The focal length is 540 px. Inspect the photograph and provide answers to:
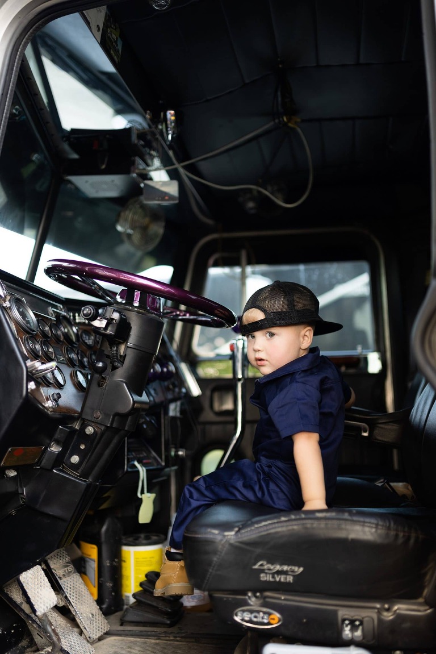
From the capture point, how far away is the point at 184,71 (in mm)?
2227

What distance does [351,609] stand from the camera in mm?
1005

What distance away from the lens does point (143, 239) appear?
3.04m

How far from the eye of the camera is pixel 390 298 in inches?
128

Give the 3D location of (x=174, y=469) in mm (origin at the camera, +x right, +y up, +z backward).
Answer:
(-186, -607, -2324)

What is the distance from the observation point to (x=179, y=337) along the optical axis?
341 centimetres

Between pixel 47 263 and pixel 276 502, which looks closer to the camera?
pixel 276 502

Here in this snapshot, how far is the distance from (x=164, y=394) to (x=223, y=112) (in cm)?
133

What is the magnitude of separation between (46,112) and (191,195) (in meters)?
1.04

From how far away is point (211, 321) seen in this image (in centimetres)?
178

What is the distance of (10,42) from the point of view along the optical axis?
1.28m

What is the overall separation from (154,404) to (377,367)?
1600 mm

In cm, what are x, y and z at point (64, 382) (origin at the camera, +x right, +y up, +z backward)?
(-44, -16, -154)

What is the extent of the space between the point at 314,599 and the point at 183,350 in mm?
2447

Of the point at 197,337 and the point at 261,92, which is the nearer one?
the point at 261,92

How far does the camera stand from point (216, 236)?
3500 mm

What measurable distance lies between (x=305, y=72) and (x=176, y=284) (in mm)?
1526

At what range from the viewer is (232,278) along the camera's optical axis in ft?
11.4

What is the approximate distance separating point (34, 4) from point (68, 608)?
1719mm

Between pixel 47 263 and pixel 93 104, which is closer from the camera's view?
pixel 47 263

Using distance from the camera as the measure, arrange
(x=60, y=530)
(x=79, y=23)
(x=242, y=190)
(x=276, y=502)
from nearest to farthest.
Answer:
1. (x=276, y=502)
2. (x=60, y=530)
3. (x=79, y=23)
4. (x=242, y=190)

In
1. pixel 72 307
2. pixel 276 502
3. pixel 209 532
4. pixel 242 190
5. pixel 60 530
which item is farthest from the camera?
pixel 242 190

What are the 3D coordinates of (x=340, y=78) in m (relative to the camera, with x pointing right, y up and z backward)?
(0.53, 1.07, -2.33)
